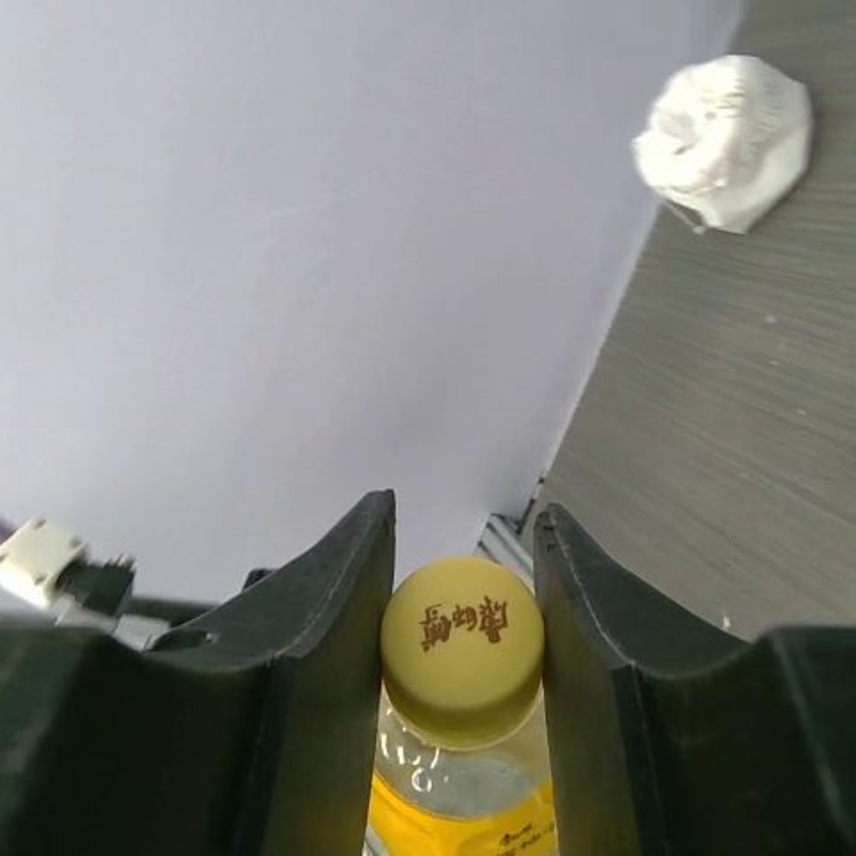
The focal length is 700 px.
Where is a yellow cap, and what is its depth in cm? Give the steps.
Position in the image: (464, 633)
Opposite edges: (461, 559), (461, 749)
Size in the image = 749 - 559 = 190 px
Physical size ~ 3.1 cm
Depth = focal length * physical size / size in the image = 700 * 3.1 / 190 = 11.4 cm
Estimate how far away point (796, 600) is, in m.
0.54
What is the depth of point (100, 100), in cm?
61.5
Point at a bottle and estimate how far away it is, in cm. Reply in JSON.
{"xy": [460, 783], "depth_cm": 14.5}
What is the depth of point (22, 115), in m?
0.60
